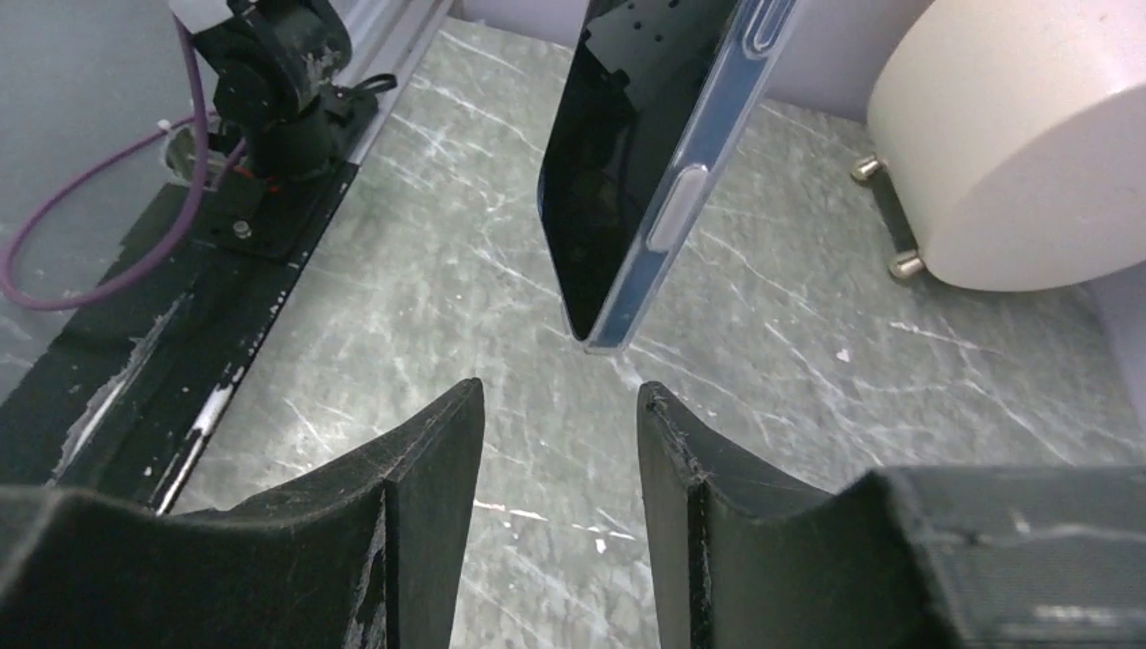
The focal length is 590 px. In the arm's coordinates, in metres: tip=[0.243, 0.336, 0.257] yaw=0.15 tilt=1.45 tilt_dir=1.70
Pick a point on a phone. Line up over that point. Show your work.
Phone: pixel (675, 57)
Going straight down, the gripper lands at: (502, 574)
Offset right in the image ≈ 0.009 m
Offset up in the image ≈ 0.032 m
Image right, in the arm's axes = (cos(yaw), sin(yaw)) = (cos(0.15), sin(0.15)) = (0.989, 0.149)
Image up, in the arm's axes = (-sin(yaw), cos(yaw)) = (-0.149, 0.989)
Move = offset right × image right + offset up × image up = 0.009 × (0.989, 0.149) + 0.032 × (-0.149, 0.989) = (0.004, 0.033) m
Target = tip + move = (0.243, 0.336) + (0.004, 0.033) = (0.247, 0.369) m
Length of the move = √(0.004² + 0.033²) = 0.033 m
Lined up before the move (within 0.02 m)? 0.033 ≥ 0.02, so no
